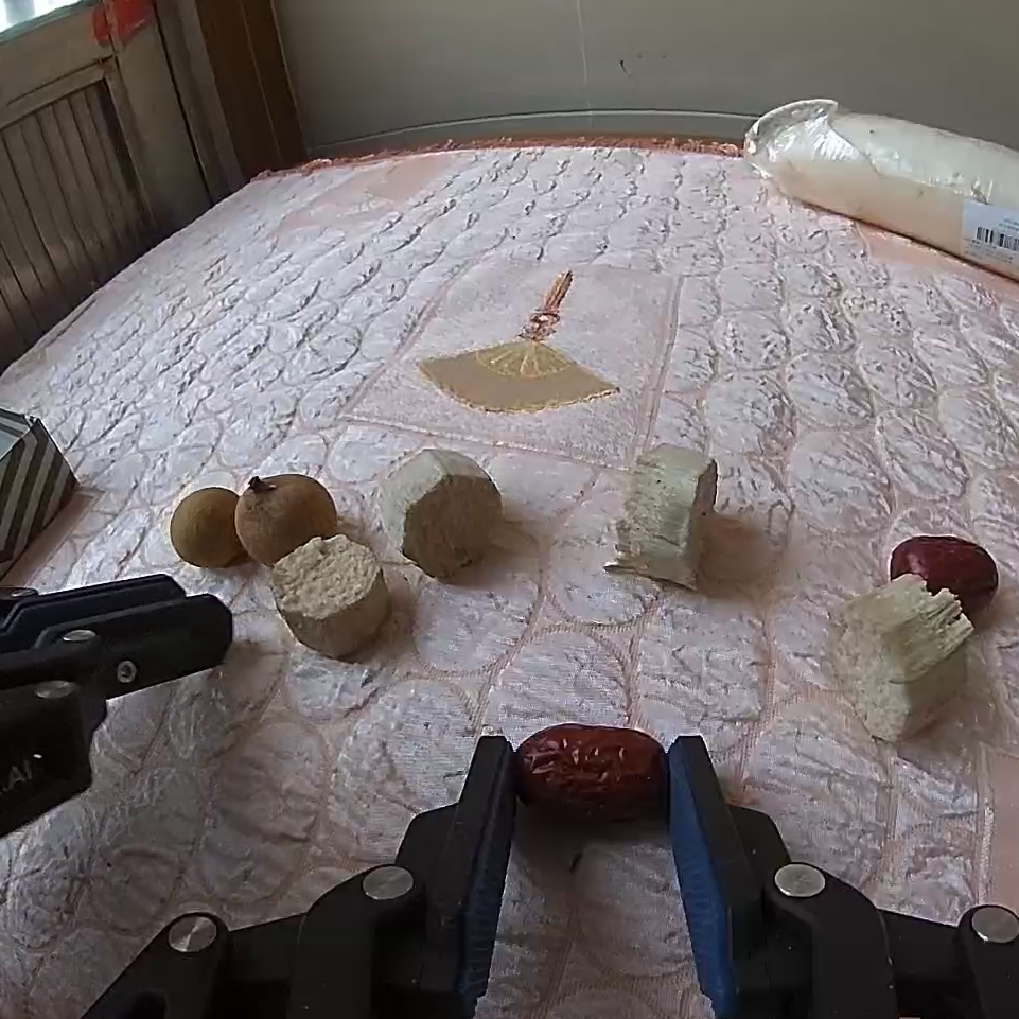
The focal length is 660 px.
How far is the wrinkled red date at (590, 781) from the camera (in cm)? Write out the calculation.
True span ~ 1.8 cm
Endpoints: (590, 726), (590, 821)
Span in the image = 821 - 726 = 95 px
Distance from the camera = focal length * true span / span in the image = 660 * 1.8 / 95 = 12.5 cm
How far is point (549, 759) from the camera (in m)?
0.118
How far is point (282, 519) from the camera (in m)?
0.158
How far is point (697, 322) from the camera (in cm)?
23.5
